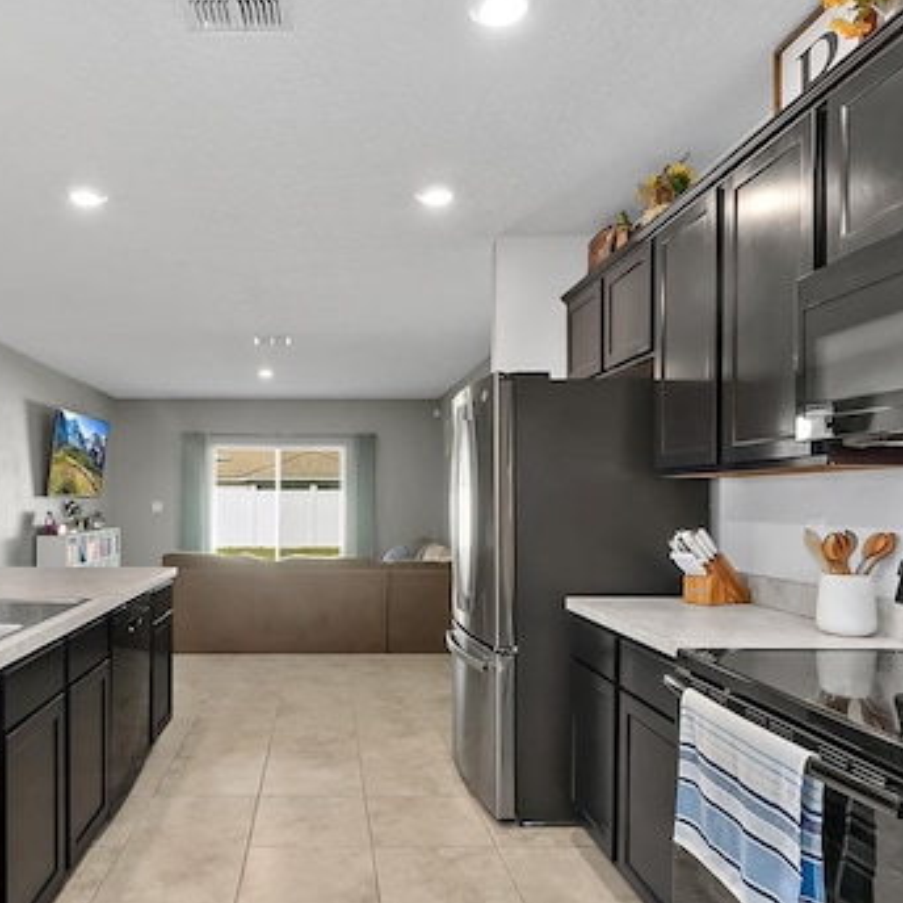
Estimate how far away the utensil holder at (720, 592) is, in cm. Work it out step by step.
Edges: (681, 590), (748, 591)
Real size: about 22.9 cm
Size in the image = sqrt((748 - 681)^2 + (591 - 590)^2) = 67 px
Focal length: about 800 px
Distance from the camera = focal length * real size / size in the image = 800 * 22.9 / 67 = 273.4 cm
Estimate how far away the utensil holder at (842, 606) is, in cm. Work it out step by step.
Edges: (815, 605), (878, 606)
Real size: about 16.6 cm
Size in the image = sqrt((878 - 815)^2 + (606 - 605)^2) = 63 px
Distance from the camera = focal length * real size / size in the image = 800 * 16.6 / 63 = 210.8 cm
